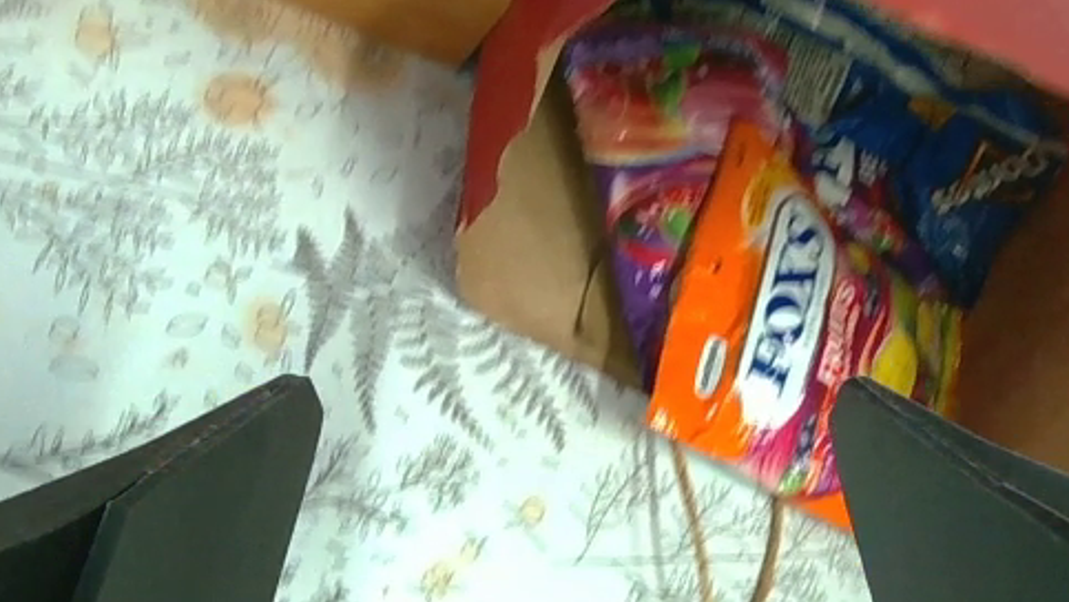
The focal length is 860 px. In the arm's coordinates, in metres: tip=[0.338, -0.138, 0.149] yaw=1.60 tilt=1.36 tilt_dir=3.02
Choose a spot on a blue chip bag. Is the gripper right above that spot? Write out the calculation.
Blue chip bag: pixel (943, 171)
Going straight down, the gripper lands at: (308, 520)
Gap right in the picture ≈ 0.273 m
Gap up in the picture ≈ 0.189 m
Picture right, in the arm's axes = (cos(yaw), sin(yaw)) = (cos(1.60), sin(1.60)) = (-0.029, 1.000)
Picture up, in the arm's axes = (-sin(yaw), cos(yaw)) = (-1.000, -0.029)
Move = gap right · picture right + gap up · picture up = 0.273 · (-0.029, 1.000) + 0.189 · (-1.000, -0.029) = (-0.197, 0.268) m
Goal = tip + move = (0.338, -0.138) + (-0.197, 0.268) = (0.141, 0.130) m
Length of the move = √((-0.197)² + 0.268²) = 0.333 m
Lined up (within 0.02 m)? 0.333 ≥ 0.02, so no
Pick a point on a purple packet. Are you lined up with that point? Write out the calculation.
Purple packet: pixel (645, 156)
Going straight down, the gripper lands at: (308, 520)
Gap right in the picture ≈ 0.101 m
Gap up in the picture ≈ 0.147 m
Picture right, in the arm's axes = (cos(yaw), sin(yaw)) = (cos(1.60), sin(1.60)) = (-0.029, 1.000)
Picture up, in the arm's axes = (-sin(yaw), cos(yaw)) = (-1.000, -0.029)
Move = gap right · picture right + gap up · picture up = 0.101 · (-0.029, 1.000) + 0.147 · (-1.000, -0.029) = (-0.150, 0.097) m
Goal = tip + move = (0.338, -0.138) + (-0.150, 0.097) = (0.188, -0.041) m
Length of the move = √((-0.150)² + 0.097²) = 0.179 m
Lined up (within 0.02 m)? 0.179 ≥ 0.02, so no
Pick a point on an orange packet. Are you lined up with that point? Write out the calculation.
Orange packet: pixel (764, 319)
Going straight down, the gripper lands at: (308, 520)
Gap right in the picture ≈ 0.153 m
Gap up in the picture ≈ 0.086 m
Picture right, in the arm's axes = (cos(yaw), sin(yaw)) = (cos(1.60), sin(1.60)) = (-0.029, 1.000)
Picture up, in the arm's axes = (-sin(yaw), cos(yaw)) = (-1.000, -0.029)
Move = gap right · picture right + gap up · picture up = 0.153 · (-0.029, 1.000) + 0.086 · (-1.000, -0.029) = (-0.090, 0.151) m
Goal = tip + move = (0.338, -0.138) + (-0.090, 0.151) = (0.248, 0.013) m
Length of the move = √((-0.090)² + 0.151²) = 0.176 m
Lined up (within 0.02 m)? 0.176 ≥ 0.02, so no
